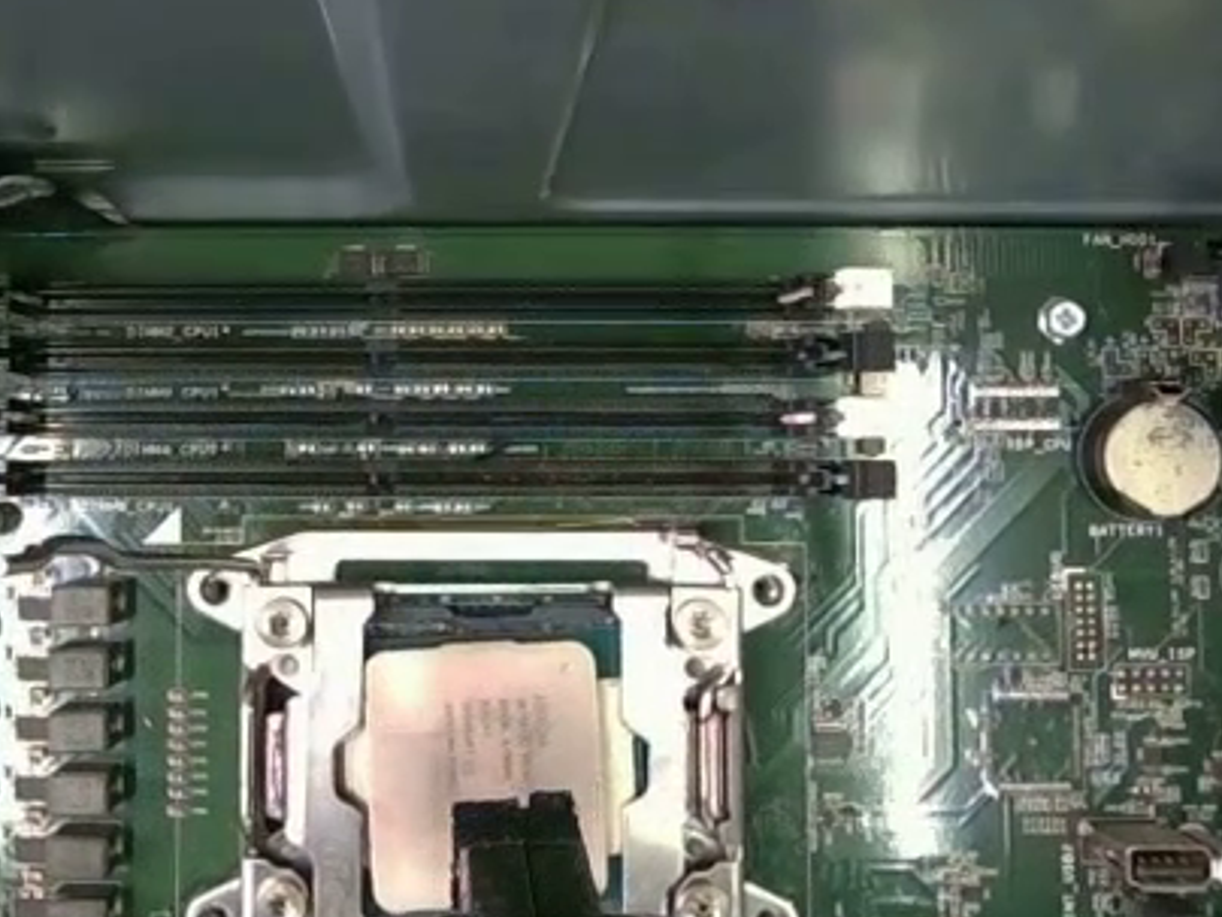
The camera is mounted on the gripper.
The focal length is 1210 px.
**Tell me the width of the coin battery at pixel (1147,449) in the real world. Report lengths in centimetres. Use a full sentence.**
To fit around the coin battery at pixel (1147,449), the fingers should spread 2 centimetres.

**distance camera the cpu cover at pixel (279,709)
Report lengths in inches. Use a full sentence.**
The z-distance from the camera to the cpu cover at pixel (279,709) is 8 inches.

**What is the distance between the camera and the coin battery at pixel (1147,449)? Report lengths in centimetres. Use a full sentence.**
The coin battery at pixel (1147,449) appears at a camera distance of 20 centimetres.

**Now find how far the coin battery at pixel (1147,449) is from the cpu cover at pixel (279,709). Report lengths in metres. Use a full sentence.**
The 3D distance between the cpu cover at pixel (279,709) and the coin battery at pixel (1147,449) comes to 0.15 metres.

